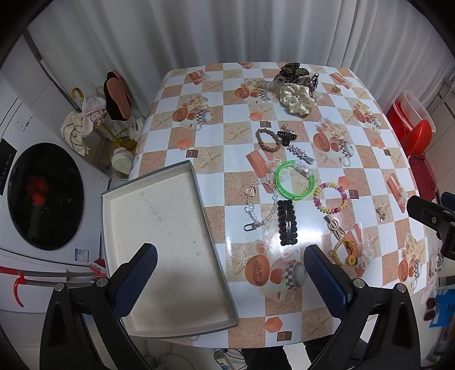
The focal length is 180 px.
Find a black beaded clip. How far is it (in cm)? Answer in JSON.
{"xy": [287, 218], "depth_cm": 29.3}
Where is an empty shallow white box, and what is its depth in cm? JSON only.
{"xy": [159, 236], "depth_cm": 29.5}
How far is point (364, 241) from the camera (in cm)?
26.3
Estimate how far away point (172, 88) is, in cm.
46.1
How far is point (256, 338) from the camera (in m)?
0.22
